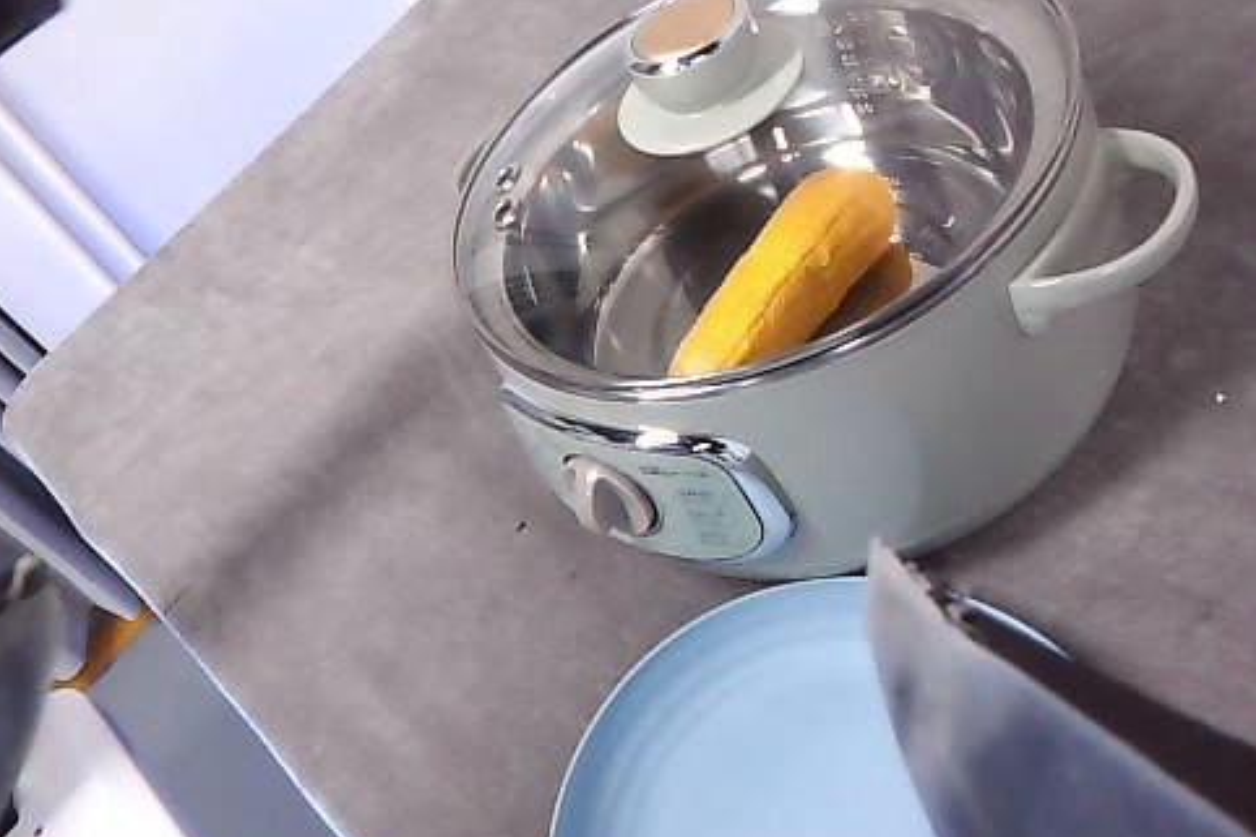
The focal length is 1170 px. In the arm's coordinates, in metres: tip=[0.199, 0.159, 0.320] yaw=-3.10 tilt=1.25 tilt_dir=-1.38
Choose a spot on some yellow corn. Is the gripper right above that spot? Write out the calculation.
Yellow corn: at (788, 275)
Going straight down, the gripper lands: below the picture
Offset right in the picture ≈ 0.046 m
Offset up in the picture ≈ 0.293 m
Picture right, in the arm's axes = (cos(yaw), sin(yaw)) = (cos(-3.10), sin(-3.10)) = (-0.999, -0.042)
Picture up, in the arm's axes = (-sin(yaw), cos(yaw)) = (0.042, -0.999)
Move = offset right · picture right + offset up · picture up = 0.046 · (-0.999, -0.042) + 0.293 · (0.042, -0.999) = (-0.034, -0.295) m
Target = tip + move = (0.199, 0.159) + (-0.034, -0.295) = (0.165, -0.136) m
Distance to move = √((-0.034)² + (-0.295)²) = 0.297 m
Lined up (within 0.02 m)? 0.297 ≥ 0.02, so no
